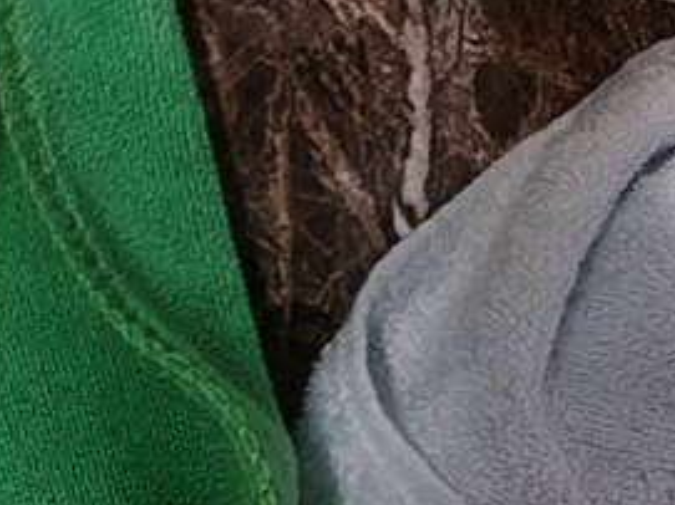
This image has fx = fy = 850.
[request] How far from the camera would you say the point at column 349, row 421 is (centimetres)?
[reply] Approx. 13.9 centimetres
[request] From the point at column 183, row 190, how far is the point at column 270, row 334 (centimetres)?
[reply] Approx. 3.2 centimetres
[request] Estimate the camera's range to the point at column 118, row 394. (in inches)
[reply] Approx. 5.4 inches
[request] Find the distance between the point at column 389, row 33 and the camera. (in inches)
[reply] Approx. 6.4 inches
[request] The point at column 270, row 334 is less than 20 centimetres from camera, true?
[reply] Yes
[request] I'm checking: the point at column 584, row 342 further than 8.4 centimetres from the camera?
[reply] Yes
